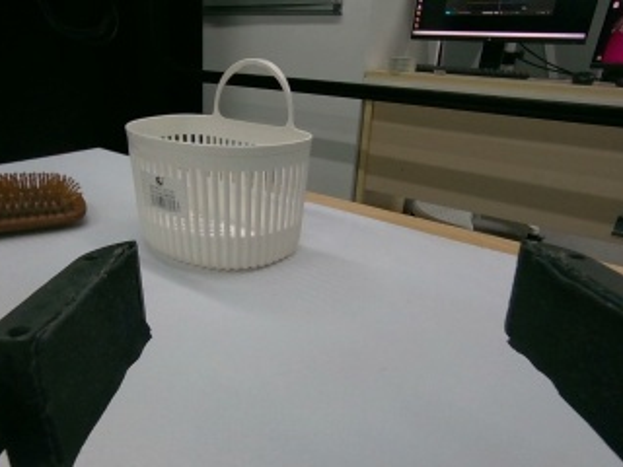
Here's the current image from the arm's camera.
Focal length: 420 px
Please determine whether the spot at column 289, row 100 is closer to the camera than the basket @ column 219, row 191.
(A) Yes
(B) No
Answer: (B) No
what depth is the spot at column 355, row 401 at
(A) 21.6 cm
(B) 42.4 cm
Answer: (A) 21.6 cm
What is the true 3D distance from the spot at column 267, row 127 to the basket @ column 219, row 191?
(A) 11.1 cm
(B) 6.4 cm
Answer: (A) 11.1 cm
